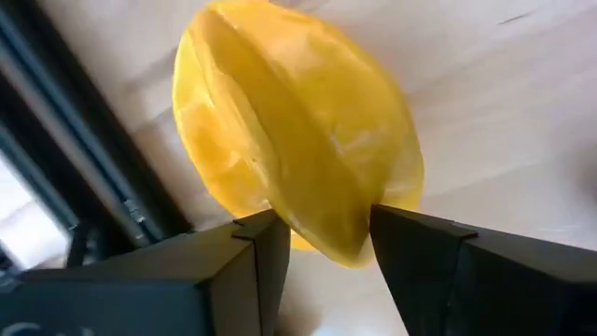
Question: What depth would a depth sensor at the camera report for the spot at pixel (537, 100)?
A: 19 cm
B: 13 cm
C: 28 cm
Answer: B

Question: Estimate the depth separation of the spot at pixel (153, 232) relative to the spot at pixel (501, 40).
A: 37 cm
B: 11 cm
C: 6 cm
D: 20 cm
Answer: C

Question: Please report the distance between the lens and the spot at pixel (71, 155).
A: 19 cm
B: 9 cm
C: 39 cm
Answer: A

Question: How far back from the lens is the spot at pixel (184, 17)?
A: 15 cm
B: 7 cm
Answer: A

